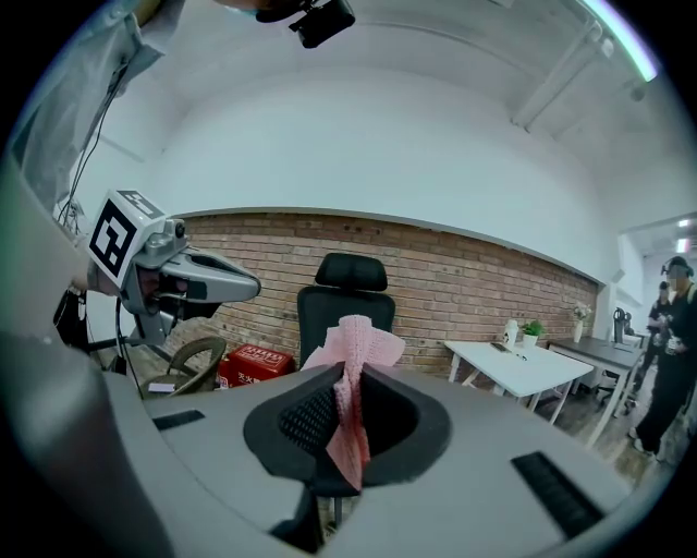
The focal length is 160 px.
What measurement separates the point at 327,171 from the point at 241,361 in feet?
4.275

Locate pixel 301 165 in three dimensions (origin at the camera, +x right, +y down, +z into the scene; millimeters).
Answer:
(-341, -743, 926)

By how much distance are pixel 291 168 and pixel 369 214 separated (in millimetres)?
615

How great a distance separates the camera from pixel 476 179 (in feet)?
2.915

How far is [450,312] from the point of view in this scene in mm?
1024

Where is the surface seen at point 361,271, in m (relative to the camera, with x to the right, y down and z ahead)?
(0.043, -0.032, 0.869)

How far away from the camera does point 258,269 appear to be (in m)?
1.083

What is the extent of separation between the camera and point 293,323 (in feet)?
3.426

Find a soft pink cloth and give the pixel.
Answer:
(356, 340)

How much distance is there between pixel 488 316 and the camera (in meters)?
1.010

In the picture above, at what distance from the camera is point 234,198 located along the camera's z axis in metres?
0.957

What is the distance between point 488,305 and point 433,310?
18.61 inches

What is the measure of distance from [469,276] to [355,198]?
3.144 feet

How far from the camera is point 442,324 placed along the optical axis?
1018mm

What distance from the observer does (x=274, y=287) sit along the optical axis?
1.069 meters
